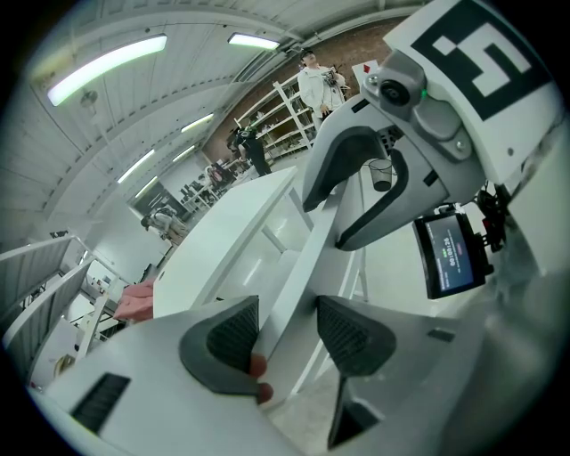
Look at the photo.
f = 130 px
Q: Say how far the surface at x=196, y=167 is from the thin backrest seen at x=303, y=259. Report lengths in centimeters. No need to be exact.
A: Just about 719 centimeters.
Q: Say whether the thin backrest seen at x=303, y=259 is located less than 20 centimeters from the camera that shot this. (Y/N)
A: Y.
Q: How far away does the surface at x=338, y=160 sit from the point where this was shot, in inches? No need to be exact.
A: Estimated at 4 inches.
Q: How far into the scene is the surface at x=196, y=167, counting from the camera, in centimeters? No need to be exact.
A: Maybe 524 centimeters.
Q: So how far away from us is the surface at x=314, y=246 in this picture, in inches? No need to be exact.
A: That's 4 inches.
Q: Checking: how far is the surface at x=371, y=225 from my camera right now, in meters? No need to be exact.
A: It's roughly 0.09 meters from the lens.
